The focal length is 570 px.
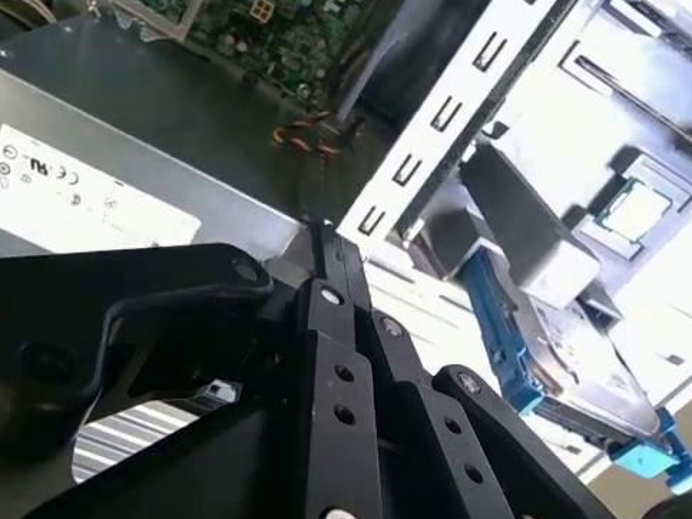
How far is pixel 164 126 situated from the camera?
221mm

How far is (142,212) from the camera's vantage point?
21.4 cm

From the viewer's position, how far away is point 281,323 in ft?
0.362

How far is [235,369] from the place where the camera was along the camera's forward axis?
11.0 cm

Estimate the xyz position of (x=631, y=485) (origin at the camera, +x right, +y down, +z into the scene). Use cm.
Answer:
(97.4, 77.4, 197.9)

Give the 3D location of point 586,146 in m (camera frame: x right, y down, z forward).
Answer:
(0.151, -0.071, 0.367)

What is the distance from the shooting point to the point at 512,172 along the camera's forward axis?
1.071 feet

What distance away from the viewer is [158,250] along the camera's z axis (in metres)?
0.101

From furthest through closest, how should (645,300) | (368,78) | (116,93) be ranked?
(645,300) → (116,93) → (368,78)

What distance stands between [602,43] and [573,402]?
20.3 cm

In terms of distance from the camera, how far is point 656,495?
6.526ft

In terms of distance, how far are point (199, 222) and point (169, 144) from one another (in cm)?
3.2

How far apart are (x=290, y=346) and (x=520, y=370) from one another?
0.200 metres

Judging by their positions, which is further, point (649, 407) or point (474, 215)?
point (474, 215)

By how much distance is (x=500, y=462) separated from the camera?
0.102 m

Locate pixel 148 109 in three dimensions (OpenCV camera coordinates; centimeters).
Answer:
(-8.0, -6.1, 22.5)

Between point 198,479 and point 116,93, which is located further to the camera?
point 116,93

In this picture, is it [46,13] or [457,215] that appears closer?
[46,13]

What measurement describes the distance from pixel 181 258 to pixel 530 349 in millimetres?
237

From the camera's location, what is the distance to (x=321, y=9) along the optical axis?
314mm

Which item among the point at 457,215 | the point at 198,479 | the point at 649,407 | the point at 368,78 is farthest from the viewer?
the point at 457,215

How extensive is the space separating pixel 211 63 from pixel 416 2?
17.8cm

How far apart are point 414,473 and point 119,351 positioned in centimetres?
5.0
